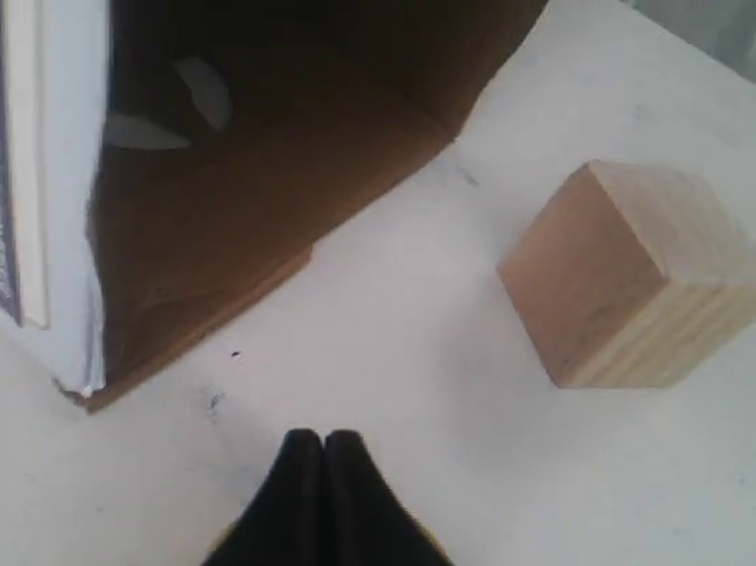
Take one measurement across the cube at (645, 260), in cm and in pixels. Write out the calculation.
True size ≈ 8.3 cm
Endpoints: (534, 348), (721, 202)
Size in pixels = √((721 − 534)² + (348 − 202)²) = 237 px
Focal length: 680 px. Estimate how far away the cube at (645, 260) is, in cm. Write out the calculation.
Depth = focal length × true size ÷ size in pixels = 680 × 8.3 ÷ 237 = 23.8 cm
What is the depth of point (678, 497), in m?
0.227
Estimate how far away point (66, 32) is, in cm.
9.9
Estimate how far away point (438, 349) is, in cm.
24.1
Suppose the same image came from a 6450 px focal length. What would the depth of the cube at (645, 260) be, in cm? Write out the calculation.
Depth = focal length × true size ÷ size in pixels = 6450 × 8.3 ÷ 237 = 225.9 cm
